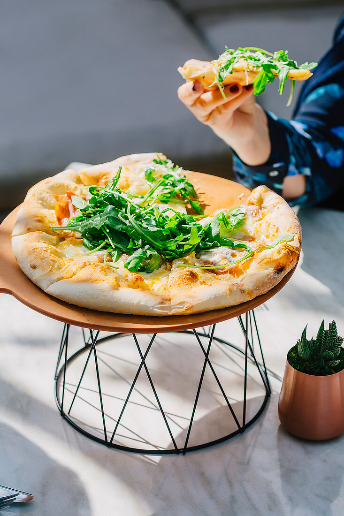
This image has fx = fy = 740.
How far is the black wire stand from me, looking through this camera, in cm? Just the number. 84.3
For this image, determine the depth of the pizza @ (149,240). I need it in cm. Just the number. 77.3
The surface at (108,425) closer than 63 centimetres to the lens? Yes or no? no
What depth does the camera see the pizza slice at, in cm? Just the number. 85.3
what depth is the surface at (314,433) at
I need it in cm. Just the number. 77.1
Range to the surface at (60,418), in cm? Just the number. 82.3
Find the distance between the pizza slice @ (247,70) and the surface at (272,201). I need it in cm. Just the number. 15.5
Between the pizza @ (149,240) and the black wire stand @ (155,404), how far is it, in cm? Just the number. 19.9
